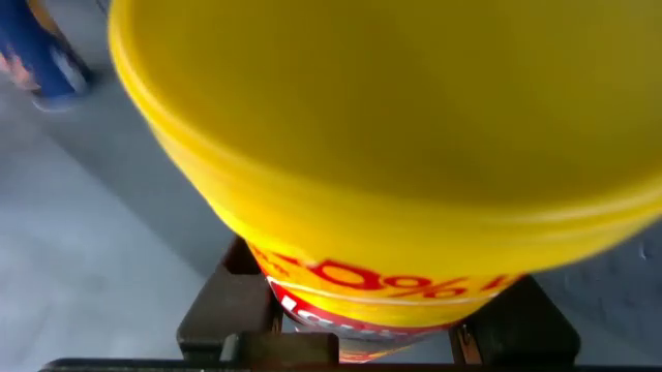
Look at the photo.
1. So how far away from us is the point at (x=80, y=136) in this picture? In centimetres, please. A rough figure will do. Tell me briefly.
From the viewpoint of this photo, the point at (x=80, y=136) is 34 centimetres away.
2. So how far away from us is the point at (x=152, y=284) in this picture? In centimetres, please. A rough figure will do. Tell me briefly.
From the viewpoint of this photo, the point at (x=152, y=284) is 26 centimetres away.
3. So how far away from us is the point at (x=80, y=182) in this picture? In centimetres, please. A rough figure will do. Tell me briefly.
From the viewpoint of this photo, the point at (x=80, y=182) is 31 centimetres away.
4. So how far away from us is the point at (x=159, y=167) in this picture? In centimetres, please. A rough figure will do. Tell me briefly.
From the viewpoint of this photo, the point at (x=159, y=167) is 32 centimetres away.
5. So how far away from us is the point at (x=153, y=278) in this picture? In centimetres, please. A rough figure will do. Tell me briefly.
From the viewpoint of this photo, the point at (x=153, y=278) is 26 centimetres away.
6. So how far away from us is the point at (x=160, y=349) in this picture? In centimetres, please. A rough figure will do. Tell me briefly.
From the viewpoint of this photo, the point at (x=160, y=349) is 23 centimetres away.
